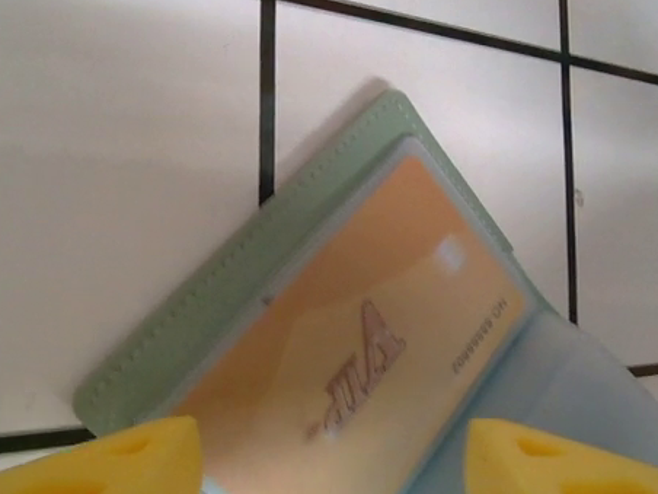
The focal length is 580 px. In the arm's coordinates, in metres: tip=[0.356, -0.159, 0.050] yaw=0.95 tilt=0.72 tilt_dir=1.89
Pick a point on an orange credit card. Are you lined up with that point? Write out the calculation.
Orange credit card: pixel (322, 410)
Going straight down, the gripper lands at: (256, 407)
Offset right in the image ~ 0.016 m
Offset up in the image ~ -0.002 m
Image right, in the arm's axes = (cos(yaw), sin(yaw)) = (cos(0.95), sin(0.95)) = (0.582, 0.813)
Image up, in the arm's axes = (-sin(yaw), cos(yaw)) = (-0.813, 0.582)
Move = offset right * image right + offset up * image up = 0.016 * (0.582, 0.813) + (-0.002) * (-0.813, 0.582) = (0.011, 0.012) m
Goal = tip + move = (0.356, -0.159) + (0.011, 0.012) = (0.367, -0.147) m
Distance to move = sqrt(0.011**2 + 0.012**2) = 0.016 m
Lined up (within 0.02 m)? 0.016 < 0.02, so yes
